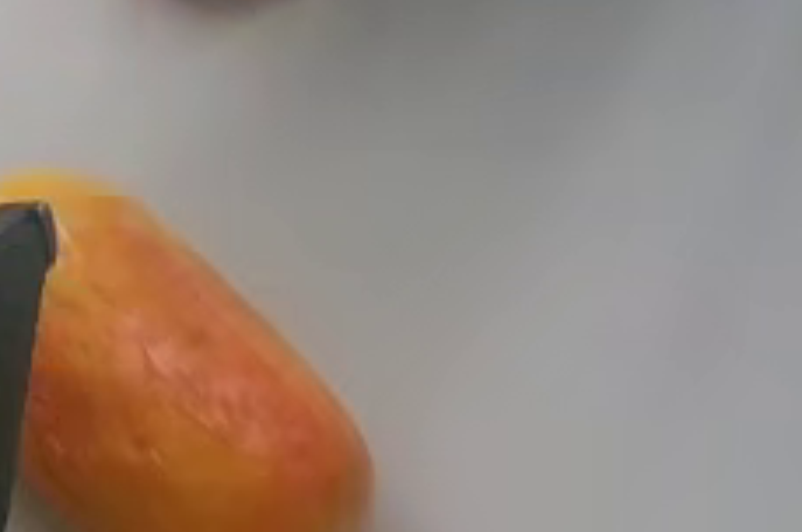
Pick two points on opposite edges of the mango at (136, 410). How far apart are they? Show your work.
True size ≈ 4.9 cm
Opposite edges: (44, 503), (245, 302)
Apparent size = √((245 - 44)² + (503 - 302)²) = 284 px
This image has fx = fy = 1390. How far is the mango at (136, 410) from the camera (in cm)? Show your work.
Depth = focal length · true size / apparent size = 1390 · 4.9 / 284 = 24.0 cm
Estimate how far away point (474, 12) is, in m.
0.363
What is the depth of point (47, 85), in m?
0.360
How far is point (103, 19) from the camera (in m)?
0.376
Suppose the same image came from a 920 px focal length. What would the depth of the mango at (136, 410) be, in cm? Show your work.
Depth = focal length · true size / apparent size = 920 · 4.9 / 284 = 15.9 cm
